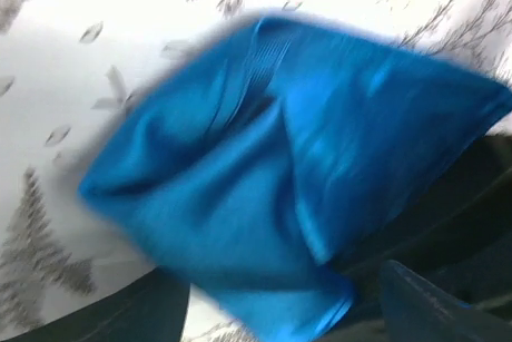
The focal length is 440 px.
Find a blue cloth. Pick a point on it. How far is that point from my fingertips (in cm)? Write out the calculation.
Where the fingertips would meet: pixel (282, 268), depth ≈ 14.9 cm
Blue cloth: pixel (281, 147), depth ≈ 12.9 cm
Forward = object depth − fingertip depth = 12.9 − 14.9 = -2.0 cm
Right of the fingertips ≈ 0.0 cm
Down from the fingertips ≈ -3.8 cm
Total distance = √(forward² + right² + down²) = √((-2.0)² + 0.0² + (-3.8)²) = 4.3 cm
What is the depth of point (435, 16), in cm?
14.7
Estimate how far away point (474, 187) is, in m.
0.164
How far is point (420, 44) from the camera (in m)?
0.152
